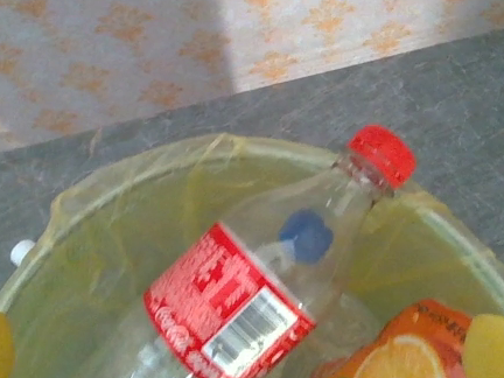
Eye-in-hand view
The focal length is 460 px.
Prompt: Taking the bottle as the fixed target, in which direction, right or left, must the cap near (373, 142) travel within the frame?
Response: left

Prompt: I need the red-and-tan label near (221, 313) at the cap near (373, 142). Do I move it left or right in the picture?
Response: right

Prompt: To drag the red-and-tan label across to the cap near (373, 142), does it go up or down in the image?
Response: up

